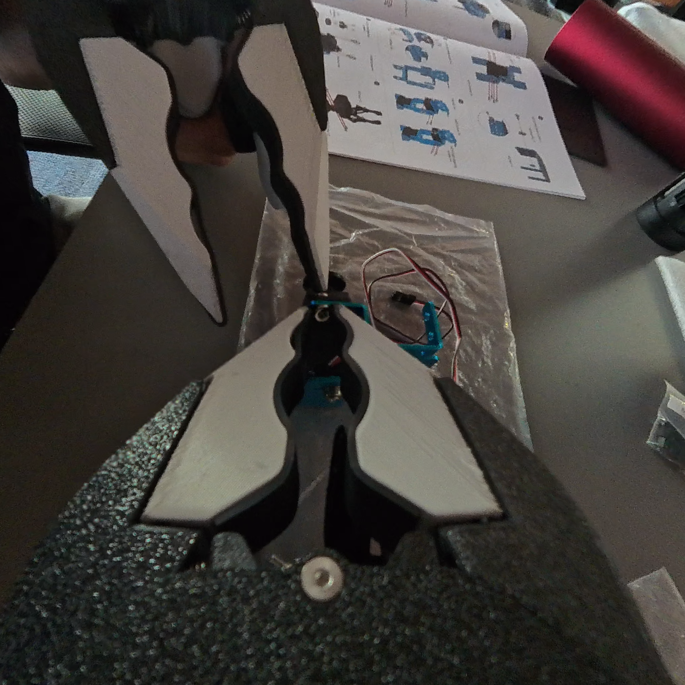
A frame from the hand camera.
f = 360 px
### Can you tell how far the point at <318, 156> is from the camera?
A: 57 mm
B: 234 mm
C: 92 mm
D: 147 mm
D: 147 mm

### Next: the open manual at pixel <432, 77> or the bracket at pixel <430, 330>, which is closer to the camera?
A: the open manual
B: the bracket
B: the bracket

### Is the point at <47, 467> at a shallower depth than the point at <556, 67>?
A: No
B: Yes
B: Yes

